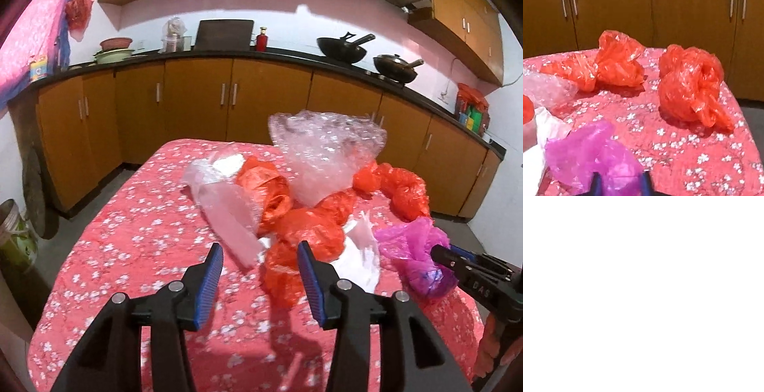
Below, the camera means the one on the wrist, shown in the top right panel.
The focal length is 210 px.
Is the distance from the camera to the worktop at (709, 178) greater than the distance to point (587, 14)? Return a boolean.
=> False
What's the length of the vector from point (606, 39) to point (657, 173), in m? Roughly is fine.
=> 0.19 m
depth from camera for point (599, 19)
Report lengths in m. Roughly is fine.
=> 0.93 m
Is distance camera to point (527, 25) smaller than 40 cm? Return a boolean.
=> False
